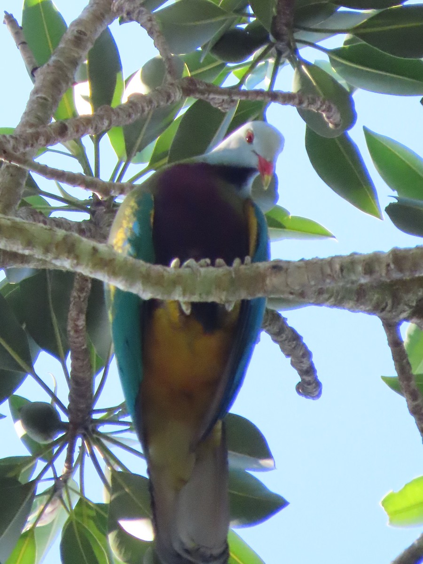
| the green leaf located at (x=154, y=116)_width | 5.0 cm |
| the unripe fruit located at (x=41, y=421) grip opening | 3.2 cm |
